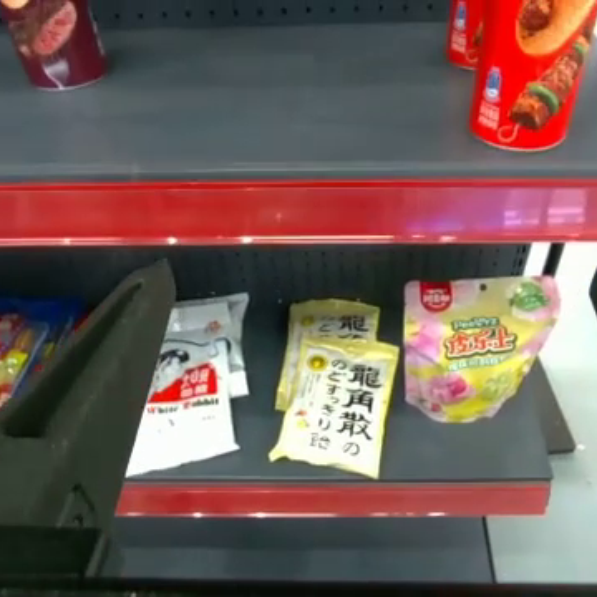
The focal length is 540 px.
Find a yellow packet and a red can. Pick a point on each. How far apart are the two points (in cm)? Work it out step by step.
Yellow packet: pixel (345, 373), depth ≈ 72.7 cm
Red can: pixel (536, 33), depth ≈ 31.1 cm
Gap in the image plane ≈ 27.3 cm
Depth gap = 72.7 - 31.1 = 41.6 cm
Total distance = √(gap in the image plane² + depth gap²) = √(27.3² + 41.6²) = 49.8 cm
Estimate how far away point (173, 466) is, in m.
0.656
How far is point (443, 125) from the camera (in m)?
0.388
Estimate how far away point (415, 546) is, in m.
0.994
